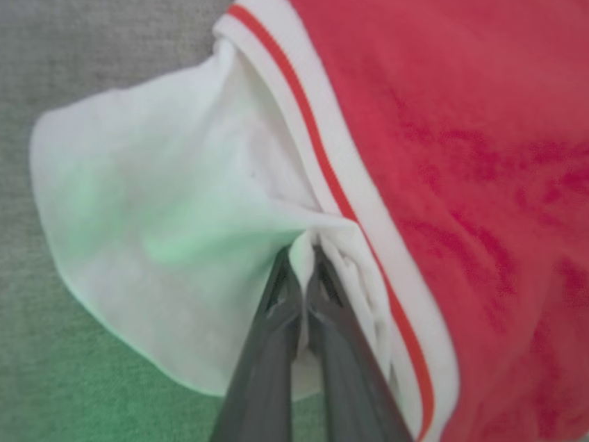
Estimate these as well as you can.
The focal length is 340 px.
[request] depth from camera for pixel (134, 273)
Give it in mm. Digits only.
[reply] 90
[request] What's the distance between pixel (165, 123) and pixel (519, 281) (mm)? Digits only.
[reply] 123
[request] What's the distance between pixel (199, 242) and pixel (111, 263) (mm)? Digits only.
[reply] 23
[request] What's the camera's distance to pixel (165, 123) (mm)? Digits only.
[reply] 89
